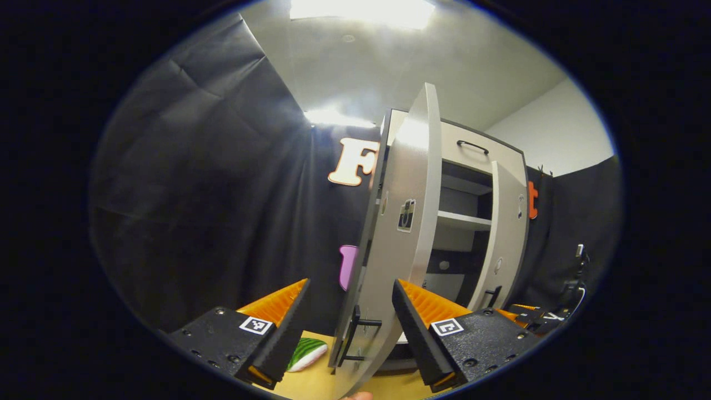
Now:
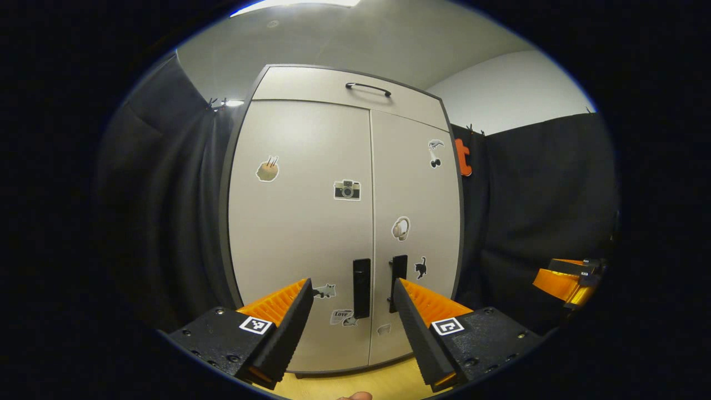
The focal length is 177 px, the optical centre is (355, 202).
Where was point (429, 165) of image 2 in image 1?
[516, 219]
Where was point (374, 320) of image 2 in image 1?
hidden
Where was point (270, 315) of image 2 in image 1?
on the gripper
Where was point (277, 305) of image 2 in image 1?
on the gripper
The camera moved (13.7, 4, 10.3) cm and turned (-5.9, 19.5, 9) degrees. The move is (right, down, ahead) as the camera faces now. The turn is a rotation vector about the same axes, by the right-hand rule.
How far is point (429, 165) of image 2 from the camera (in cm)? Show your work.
Match in image 1: (516, 219)
Lens distortion: too large to triangulate
Depth ≈ 33.0 cm
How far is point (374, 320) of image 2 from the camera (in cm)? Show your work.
Match in image 1: hidden, so can't triangulate
Depth ≈ 25.6 cm
